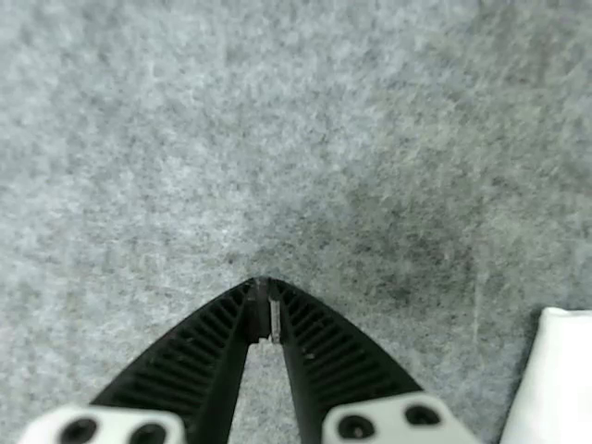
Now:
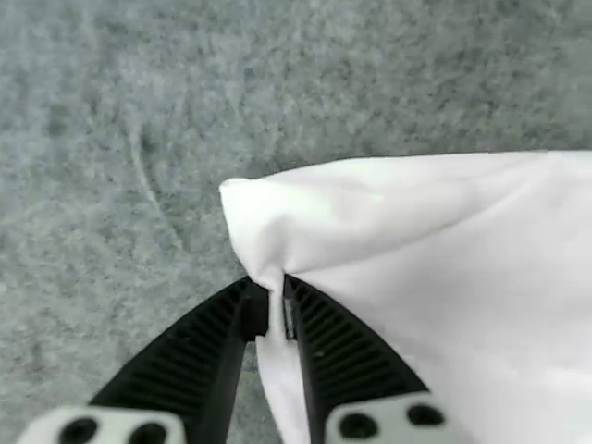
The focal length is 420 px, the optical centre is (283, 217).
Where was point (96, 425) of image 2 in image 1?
on the gripper
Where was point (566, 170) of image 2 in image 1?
out of view
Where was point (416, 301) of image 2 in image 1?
out of view
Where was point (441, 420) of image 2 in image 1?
on the gripper
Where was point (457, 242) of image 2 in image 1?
out of view
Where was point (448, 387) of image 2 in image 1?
out of view
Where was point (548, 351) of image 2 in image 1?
out of view
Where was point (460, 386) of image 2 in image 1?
out of view
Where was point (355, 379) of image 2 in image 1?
on the gripper
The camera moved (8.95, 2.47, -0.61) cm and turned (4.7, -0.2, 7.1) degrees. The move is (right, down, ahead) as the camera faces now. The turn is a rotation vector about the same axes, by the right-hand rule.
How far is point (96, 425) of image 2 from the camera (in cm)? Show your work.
In image 1: it moves with the camera, so can't triangulate
Depth by eye ≈ 7.3 cm
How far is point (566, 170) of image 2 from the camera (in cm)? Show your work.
In image 1: out of view, so can't triangulate
Depth by eye ≈ 11.3 cm
